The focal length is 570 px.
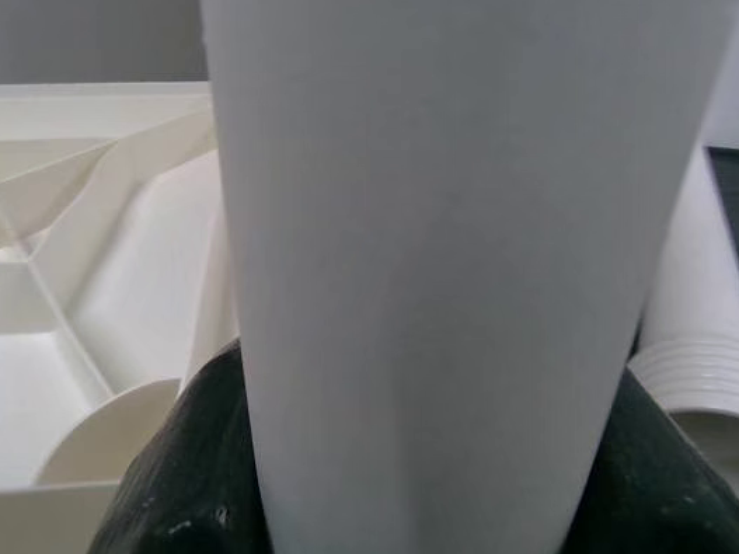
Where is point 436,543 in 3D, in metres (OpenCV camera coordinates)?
(0.006, 0.025, 0.054)

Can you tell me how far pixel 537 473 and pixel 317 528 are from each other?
0.072ft

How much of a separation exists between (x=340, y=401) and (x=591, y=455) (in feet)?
0.09

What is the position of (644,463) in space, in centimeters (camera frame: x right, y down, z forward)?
(2.7, 1.9, 5.7)

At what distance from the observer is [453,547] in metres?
0.05

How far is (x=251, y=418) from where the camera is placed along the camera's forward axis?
0.191 ft

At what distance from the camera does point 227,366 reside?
0.07 m

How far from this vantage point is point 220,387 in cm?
6.6

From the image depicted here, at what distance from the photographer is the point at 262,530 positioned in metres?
0.06

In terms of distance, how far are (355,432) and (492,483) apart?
13mm

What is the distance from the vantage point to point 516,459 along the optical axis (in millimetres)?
52

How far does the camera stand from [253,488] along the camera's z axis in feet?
0.19

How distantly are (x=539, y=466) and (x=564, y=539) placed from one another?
0.01 metres

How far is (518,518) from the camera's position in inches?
2.13

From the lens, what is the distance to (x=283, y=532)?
0.06 metres

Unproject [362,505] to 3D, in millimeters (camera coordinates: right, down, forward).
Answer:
(-1, 22, 53)
